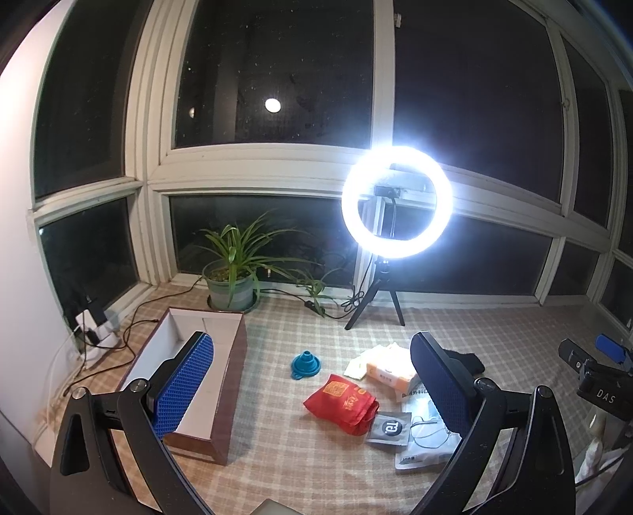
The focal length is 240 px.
From where the camera is, is the open box @ (212, 390) the more distant one compared to point (444, 430)?
=> Yes.
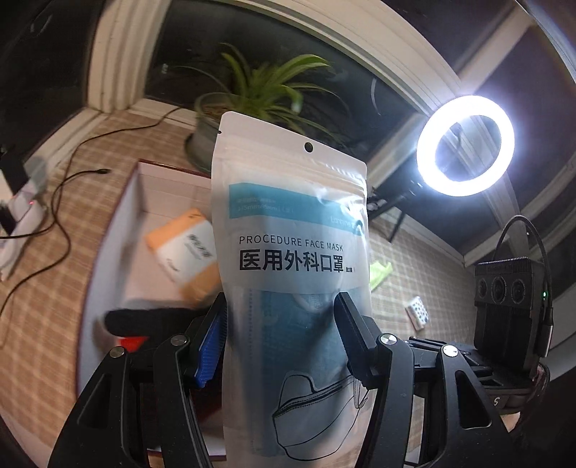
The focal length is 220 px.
From where the camera is, is point (142, 224) the more distant one compared to the face-mask pouch @ (293, 274)?
=> Yes.
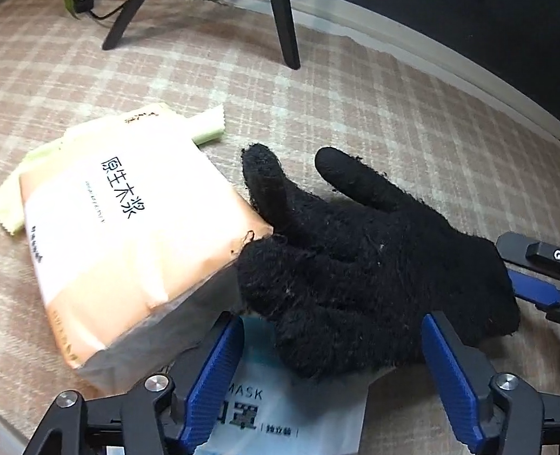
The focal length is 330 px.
From where the camera is, is the pink-and-cream checked cloth @ (395, 119) the more distant one compared to the black knit glove @ (368, 265)?
=> Yes.
